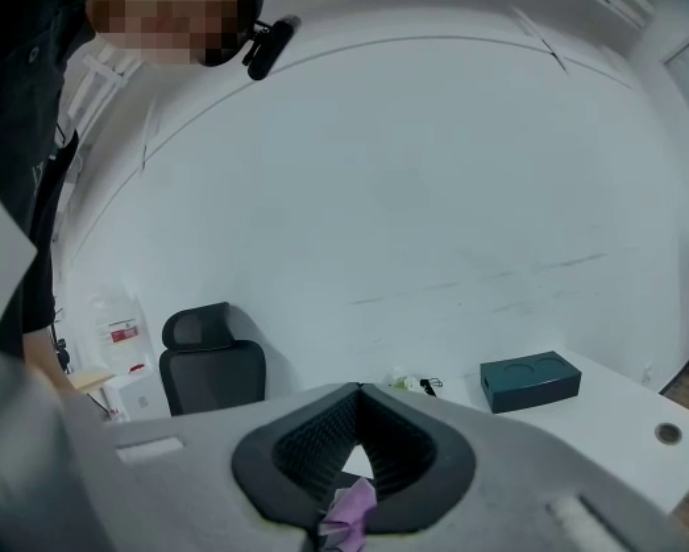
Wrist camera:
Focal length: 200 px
Seen from the camera, point (189, 183) lies further off than point (481, 196) by about 0.267 meters.
Measured from the camera, point (440, 268) is 0.553 meters away.
The z-distance from the camera to point (542, 324) is 0.463 meters.
Relative to the camera, point (448, 373) sits at a depth of 0.542 meters.
In camera coordinates, point (521, 165) has a depth of 0.480 meters.
The estimated depth of point (447, 256) from the camera is 0.549 meters.
